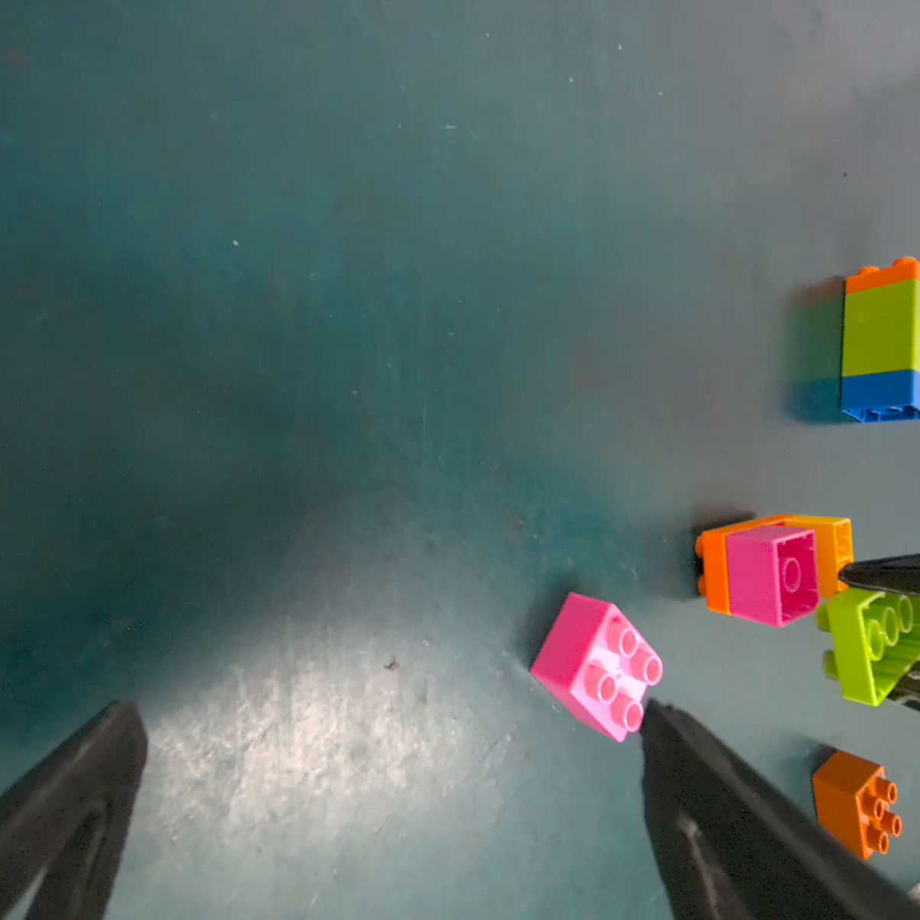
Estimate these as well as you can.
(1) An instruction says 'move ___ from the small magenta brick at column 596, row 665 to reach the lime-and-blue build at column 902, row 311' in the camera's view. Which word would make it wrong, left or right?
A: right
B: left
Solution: B
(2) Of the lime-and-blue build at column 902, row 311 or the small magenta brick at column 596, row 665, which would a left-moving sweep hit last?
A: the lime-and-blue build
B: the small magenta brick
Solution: B
